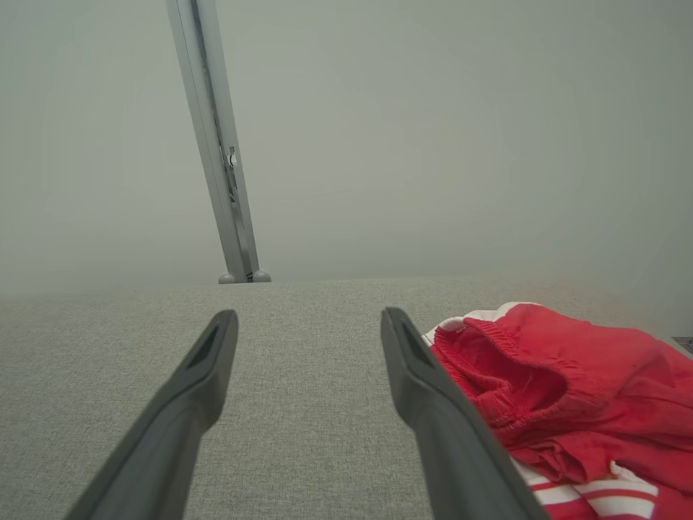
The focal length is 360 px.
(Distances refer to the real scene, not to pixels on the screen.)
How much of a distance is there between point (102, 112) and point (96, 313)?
0.44 meters

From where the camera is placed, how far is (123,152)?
26.32 inches

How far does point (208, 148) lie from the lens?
2.216 ft

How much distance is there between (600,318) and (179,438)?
0.45 meters

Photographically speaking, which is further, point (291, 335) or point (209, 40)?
point (209, 40)

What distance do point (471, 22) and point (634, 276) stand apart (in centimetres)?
59.6

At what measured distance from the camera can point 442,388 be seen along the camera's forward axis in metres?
0.08

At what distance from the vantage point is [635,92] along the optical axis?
2.086ft

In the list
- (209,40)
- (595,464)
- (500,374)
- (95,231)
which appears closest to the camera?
(595,464)

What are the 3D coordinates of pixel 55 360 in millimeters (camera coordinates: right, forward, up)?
(-296, 321, -101)

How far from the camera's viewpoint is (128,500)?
49mm

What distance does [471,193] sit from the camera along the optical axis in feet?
2.34

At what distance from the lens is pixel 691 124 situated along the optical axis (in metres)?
0.65

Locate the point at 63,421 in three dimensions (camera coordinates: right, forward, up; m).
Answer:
(-0.229, 0.251, -0.130)

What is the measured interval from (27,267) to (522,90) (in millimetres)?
1116

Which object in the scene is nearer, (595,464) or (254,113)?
(595,464)

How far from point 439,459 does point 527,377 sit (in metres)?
0.18

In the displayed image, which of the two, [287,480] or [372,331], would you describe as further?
[372,331]

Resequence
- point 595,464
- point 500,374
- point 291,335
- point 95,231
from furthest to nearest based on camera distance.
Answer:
point 95,231 → point 291,335 → point 500,374 → point 595,464

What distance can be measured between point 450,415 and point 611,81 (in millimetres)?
761

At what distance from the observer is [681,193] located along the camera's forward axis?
2.311 ft

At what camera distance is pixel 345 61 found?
2.041 ft

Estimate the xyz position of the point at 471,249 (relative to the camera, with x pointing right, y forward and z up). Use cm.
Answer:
(25.3, 76.3, 2.0)
